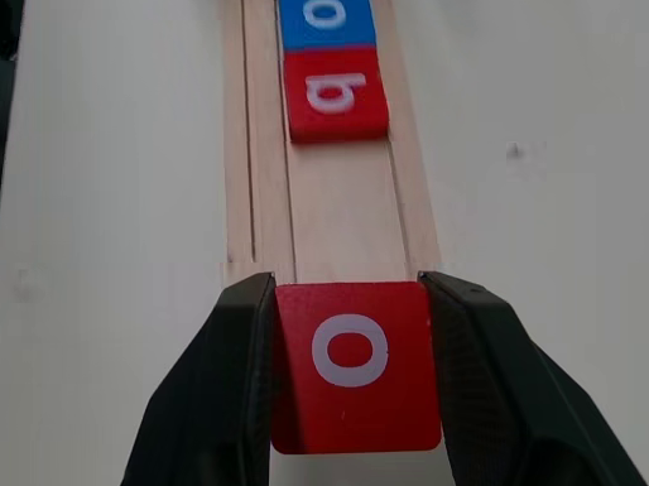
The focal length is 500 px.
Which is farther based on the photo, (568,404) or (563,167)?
(563,167)

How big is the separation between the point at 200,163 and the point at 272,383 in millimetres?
91

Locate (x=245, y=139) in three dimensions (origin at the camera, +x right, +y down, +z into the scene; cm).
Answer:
(-2.5, -3.2, 15.5)

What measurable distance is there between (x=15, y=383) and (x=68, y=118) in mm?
86

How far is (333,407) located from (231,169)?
0.287 ft

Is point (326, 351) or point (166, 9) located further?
point (166, 9)

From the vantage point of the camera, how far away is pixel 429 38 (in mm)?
181

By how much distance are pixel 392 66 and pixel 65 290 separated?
12.6 cm

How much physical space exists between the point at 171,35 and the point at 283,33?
42 millimetres

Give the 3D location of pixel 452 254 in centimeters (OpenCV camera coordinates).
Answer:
(3.9, 0.4, 15.4)

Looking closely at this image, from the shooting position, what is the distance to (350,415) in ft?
0.29

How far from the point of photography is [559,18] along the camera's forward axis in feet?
0.62

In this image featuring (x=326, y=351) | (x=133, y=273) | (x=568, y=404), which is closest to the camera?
(x=568, y=404)

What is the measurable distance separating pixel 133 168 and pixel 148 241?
26 millimetres

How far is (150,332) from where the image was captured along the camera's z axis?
140 millimetres

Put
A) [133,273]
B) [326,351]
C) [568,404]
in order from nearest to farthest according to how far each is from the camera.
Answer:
[568,404] < [326,351] < [133,273]

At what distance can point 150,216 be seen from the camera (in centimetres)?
15.1

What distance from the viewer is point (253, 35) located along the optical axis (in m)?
0.17

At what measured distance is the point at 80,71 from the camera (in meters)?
0.17

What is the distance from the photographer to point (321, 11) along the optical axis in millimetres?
168

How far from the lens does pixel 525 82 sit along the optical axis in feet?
0.58

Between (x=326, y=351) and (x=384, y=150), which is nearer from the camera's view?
(x=326, y=351)

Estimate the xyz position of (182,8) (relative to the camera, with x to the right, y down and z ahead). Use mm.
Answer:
(-52, -86, 178)
